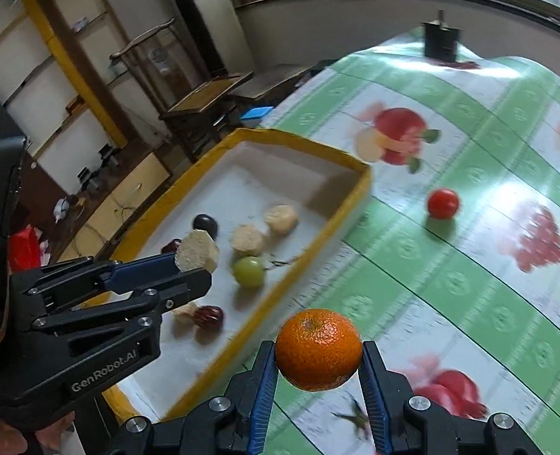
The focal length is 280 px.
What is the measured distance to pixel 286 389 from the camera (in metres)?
0.185

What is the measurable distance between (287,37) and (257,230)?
5.429 feet

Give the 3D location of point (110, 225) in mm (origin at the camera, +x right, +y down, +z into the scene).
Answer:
(-1044, -56, 1531)

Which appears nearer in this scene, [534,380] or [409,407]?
[409,407]

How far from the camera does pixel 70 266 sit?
0.151m

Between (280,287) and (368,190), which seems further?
(368,190)

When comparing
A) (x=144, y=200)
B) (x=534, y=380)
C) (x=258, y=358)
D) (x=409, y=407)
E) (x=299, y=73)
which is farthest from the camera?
(x=144, y=200)

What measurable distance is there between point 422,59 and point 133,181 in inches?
64.18

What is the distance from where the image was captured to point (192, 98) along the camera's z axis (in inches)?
56.95

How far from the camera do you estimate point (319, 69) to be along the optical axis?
45.31 inches

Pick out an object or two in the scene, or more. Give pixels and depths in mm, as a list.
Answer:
- green checked tablecloth [472, 282]: 187 mm
- red tomato [442, 203]: 216 mm
- green grape [247, 272]: 229 mm
- orange mandarin [318, 349]: 98 mm

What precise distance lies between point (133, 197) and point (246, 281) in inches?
64.03

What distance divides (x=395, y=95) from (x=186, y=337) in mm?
350

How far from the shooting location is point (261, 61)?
171.7cm

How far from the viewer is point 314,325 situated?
0.348 ft

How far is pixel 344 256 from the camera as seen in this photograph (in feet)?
0.787

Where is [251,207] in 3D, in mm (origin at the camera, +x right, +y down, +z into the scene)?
(-29, -21, 296)

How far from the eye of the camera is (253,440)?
2.43 inches
